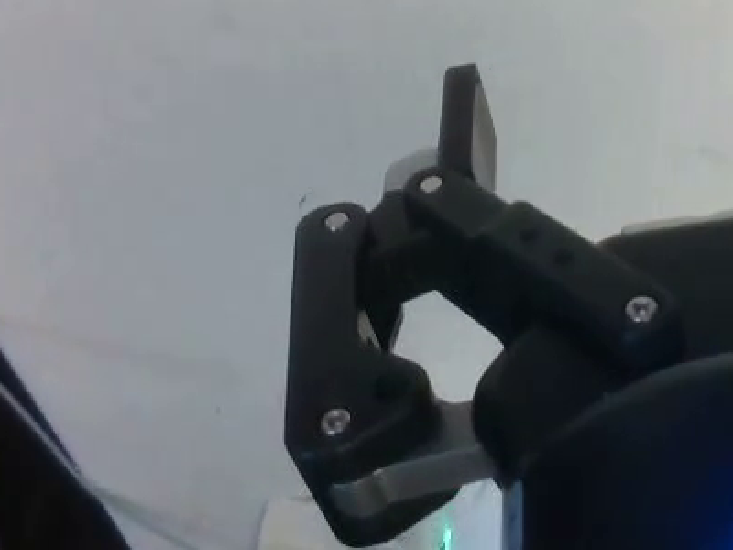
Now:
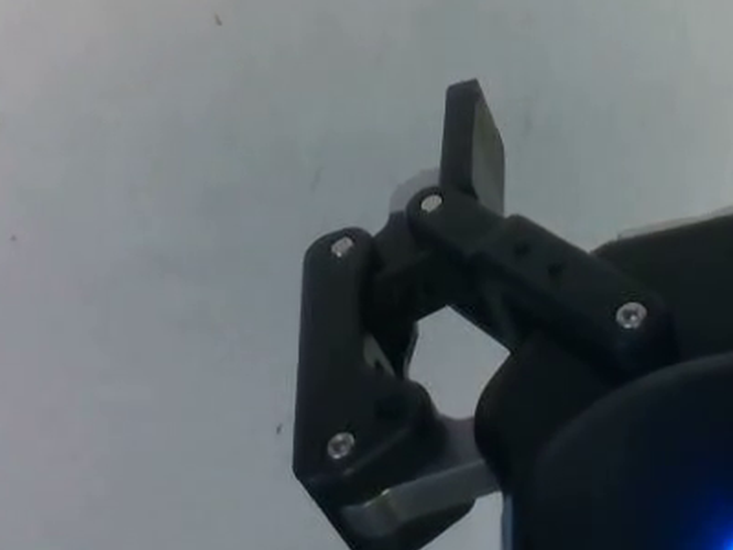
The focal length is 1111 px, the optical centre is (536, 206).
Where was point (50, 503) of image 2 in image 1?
[61, 263]
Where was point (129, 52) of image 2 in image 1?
out of view
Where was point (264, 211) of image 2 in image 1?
out of view
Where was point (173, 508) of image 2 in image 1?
[183, 279]
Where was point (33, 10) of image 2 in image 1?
out of view
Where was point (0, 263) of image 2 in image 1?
[59, 1]
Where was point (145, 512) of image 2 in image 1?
[155, 281]
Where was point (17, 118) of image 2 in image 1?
out of view
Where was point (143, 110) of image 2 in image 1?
out of view
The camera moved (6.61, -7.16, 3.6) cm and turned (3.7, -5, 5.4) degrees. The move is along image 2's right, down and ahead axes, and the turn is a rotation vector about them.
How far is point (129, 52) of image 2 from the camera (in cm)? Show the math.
Match in image 1: out of view, so can't triangulate
Depth ≈ 46.7 cm
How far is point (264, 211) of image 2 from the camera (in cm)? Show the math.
Match in image 1: out of view, so can't triangulate
Depth ≈ 52.0 cm
